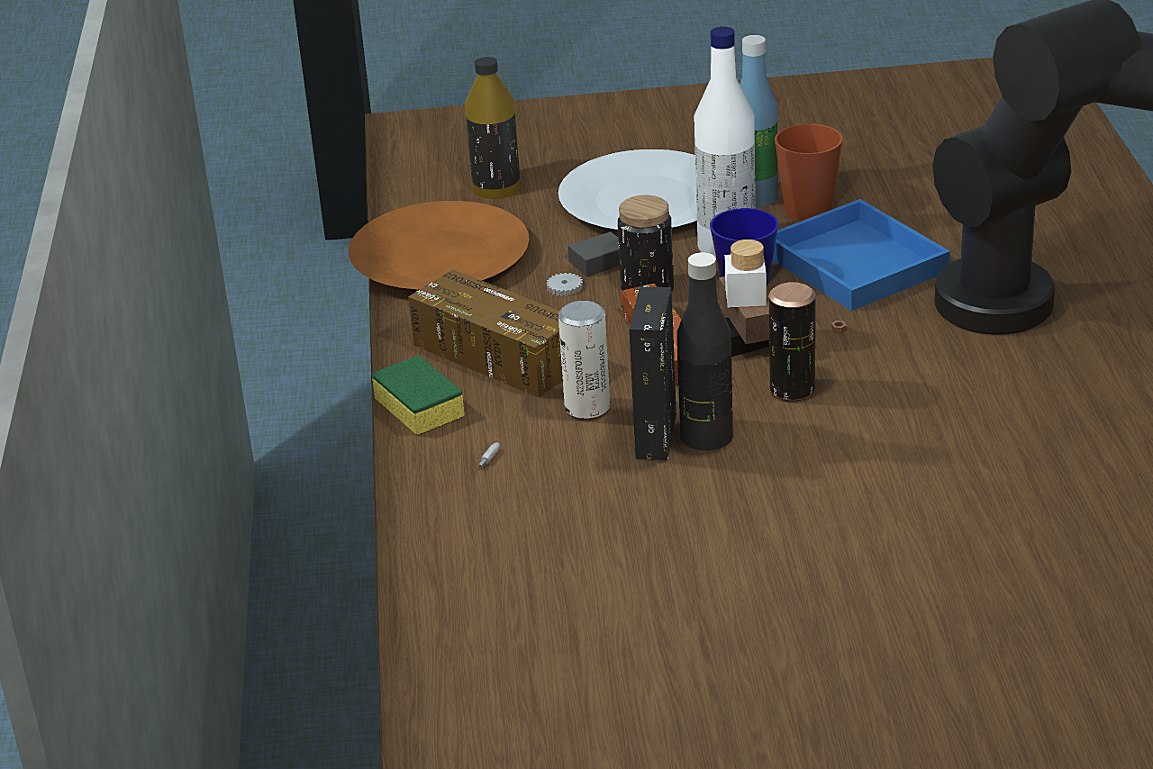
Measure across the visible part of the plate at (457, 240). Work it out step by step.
Physical size ≈ 23.7 cm
Edges: (349, 256), (527, 230)
Size in the image = √((527 − 349)² + (256 − 230)²) = 180 px
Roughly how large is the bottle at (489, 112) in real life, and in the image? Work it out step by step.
Physical size ≈ 19.9 cm
Edges: (485, 57), (497, 198)
Size in the image = √((497 − 485)² + (198 − 57)²) = 142 px
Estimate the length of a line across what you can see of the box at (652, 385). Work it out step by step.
Physical size ≈ 19.5 cm
Edges: (649, 286), (655, 460)
Size in the image = √((655 − 649)² + (460 − 286)²) = 174 px
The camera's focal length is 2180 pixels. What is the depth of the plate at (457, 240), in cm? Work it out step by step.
Distance = focal length × physical size / size in the image = 2180 × 23.7 / 180 = 287.0 cm
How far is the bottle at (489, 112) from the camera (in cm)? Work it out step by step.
Distance = focal length × physical size / size in the image = 2180 × 19.9 / 142 = 305.5 cm
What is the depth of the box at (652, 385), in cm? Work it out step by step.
Distance = focal length × physical size / size in the image = 2180 × 19.5 / 174 = 244.3 cm
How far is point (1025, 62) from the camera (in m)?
2.39
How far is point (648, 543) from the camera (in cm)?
231.8
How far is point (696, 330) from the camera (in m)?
2.38
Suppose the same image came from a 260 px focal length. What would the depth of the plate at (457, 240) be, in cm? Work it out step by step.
Distance = focal length × physical size / size in the image = 260 × 23.7 / 180 = 34.2 cm
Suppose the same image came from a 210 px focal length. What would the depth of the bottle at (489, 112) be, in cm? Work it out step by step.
Distance = focal length × physical size / size in the image = 210 × 19.9 / 142 = 29.4 cm
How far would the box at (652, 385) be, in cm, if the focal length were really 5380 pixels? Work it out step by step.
Distance = focal length × physical size / size in the image = 5380 × 19.5 / 174 = 602.9 cm
